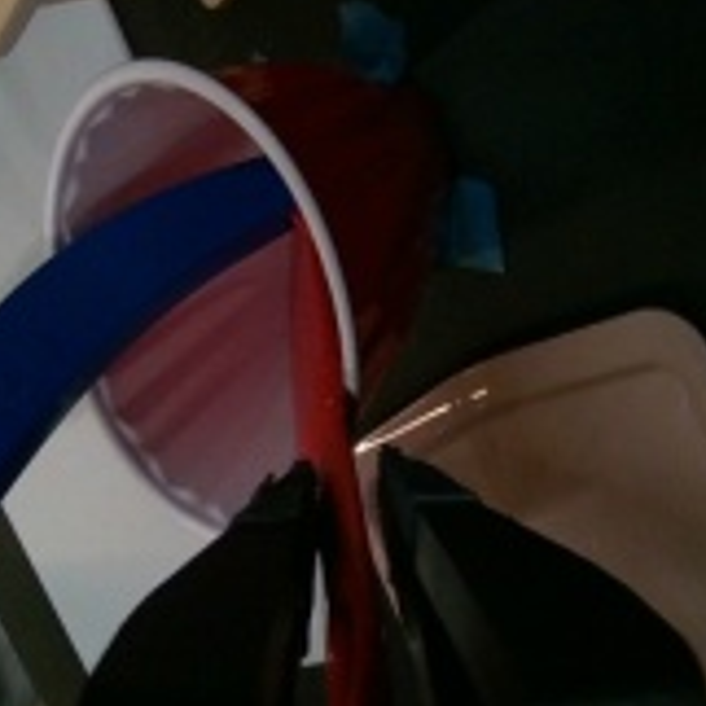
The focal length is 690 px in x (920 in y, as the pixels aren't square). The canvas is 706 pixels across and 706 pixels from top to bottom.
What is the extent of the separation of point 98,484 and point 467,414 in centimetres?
22.2

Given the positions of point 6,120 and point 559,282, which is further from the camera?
point 6,120

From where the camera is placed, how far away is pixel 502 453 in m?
0.256

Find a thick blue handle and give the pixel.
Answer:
(67, 366)

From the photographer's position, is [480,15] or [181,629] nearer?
[181,629]

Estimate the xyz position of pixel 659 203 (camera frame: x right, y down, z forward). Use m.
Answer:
(0.090, -0.033, 0.210)

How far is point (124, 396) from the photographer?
0.667ft

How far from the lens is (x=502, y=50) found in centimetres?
22.2

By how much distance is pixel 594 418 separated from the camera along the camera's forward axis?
0.237 metres

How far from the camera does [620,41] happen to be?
20.6 centimetres

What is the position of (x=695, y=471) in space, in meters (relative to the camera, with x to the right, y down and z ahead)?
(0.109, 0.029, 0.224)

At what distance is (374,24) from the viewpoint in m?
0.238

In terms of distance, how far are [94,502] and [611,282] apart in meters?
0.287

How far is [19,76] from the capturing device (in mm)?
309

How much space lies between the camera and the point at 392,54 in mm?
237

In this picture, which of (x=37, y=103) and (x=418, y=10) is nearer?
(x=418, y=10)

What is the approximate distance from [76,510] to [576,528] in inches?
11.01

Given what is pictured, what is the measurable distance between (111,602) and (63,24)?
0.806 ft
